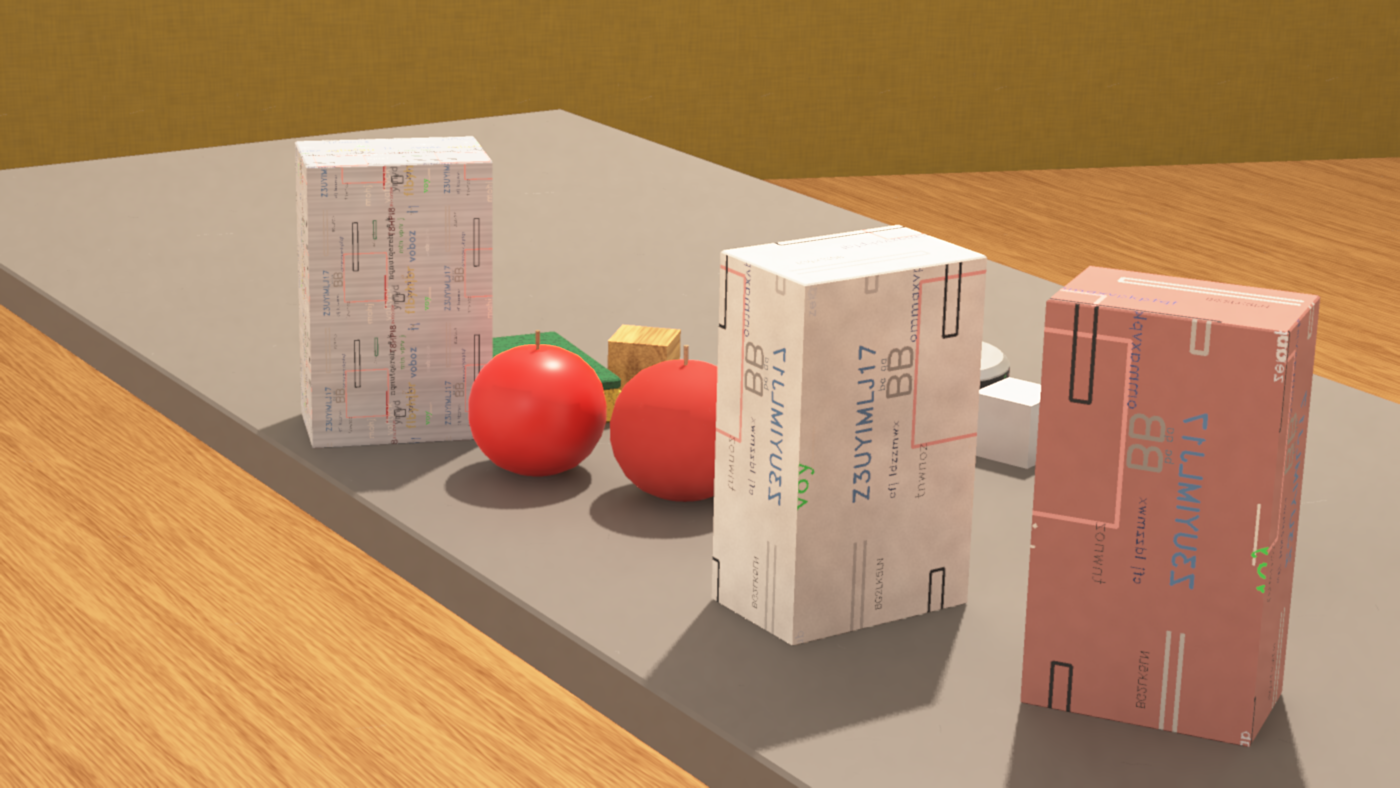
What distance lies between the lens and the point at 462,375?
1.45 metres

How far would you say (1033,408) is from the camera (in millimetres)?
1429

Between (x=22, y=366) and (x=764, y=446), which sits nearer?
(x=764, y=446)

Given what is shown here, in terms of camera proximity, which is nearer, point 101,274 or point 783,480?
point 783,480

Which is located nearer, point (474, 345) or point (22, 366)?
point (474, 345)

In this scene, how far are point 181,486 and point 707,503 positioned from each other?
6.877 ft

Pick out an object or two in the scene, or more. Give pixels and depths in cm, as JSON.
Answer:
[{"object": "box", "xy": [393, 287], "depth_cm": 142.4}]

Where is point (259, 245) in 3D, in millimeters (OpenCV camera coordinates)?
(-304, -103, 1849)

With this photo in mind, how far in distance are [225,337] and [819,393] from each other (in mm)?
582

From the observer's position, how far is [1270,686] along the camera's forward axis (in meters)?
1.13

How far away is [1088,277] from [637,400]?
0.30 m

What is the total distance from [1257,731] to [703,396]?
351mm

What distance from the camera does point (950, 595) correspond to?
4.079 feet

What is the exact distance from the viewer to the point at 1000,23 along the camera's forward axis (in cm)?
508.3

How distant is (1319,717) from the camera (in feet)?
3.73

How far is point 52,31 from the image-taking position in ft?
15.27

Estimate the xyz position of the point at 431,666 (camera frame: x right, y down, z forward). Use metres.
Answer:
(-0.286, 0.290, 2.846)

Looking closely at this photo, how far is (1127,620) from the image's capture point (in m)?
1.11
